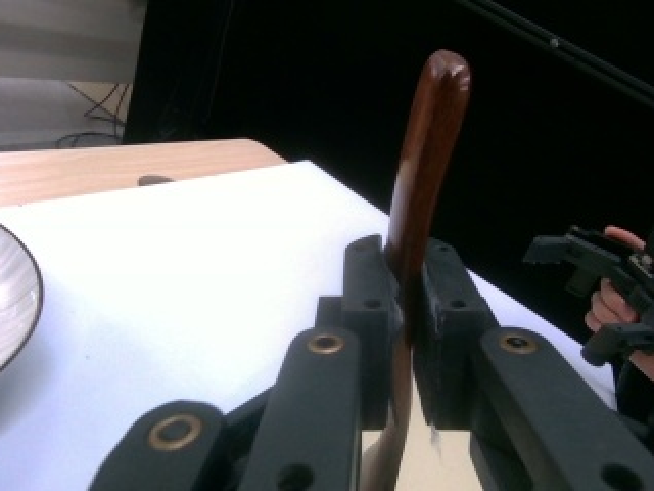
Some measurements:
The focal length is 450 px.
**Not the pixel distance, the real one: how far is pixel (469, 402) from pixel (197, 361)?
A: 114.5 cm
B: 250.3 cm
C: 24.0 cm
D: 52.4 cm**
C

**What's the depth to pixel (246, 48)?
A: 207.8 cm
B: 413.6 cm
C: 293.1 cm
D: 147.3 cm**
D

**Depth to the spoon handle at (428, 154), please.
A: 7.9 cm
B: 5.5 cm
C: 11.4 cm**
A

